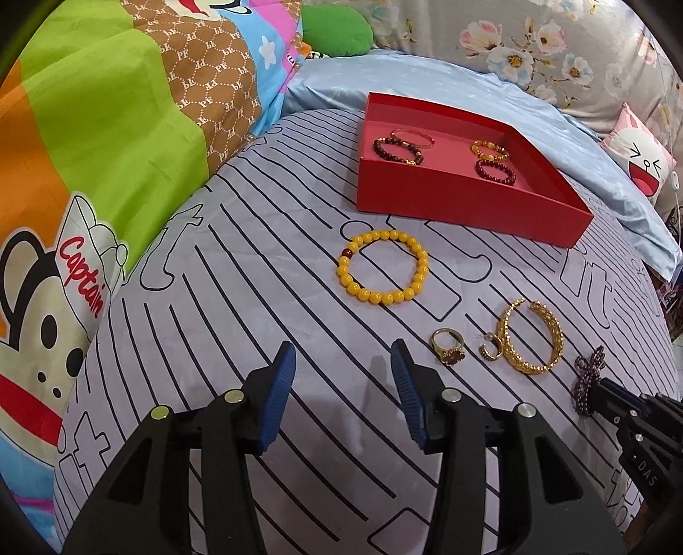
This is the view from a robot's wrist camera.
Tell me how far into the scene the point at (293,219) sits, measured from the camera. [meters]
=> 0.203m
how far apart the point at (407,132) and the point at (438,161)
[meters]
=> 0.087m
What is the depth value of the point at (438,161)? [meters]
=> 0.280m
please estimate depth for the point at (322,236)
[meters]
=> 0.194m
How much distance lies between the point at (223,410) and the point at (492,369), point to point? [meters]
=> 0.147m
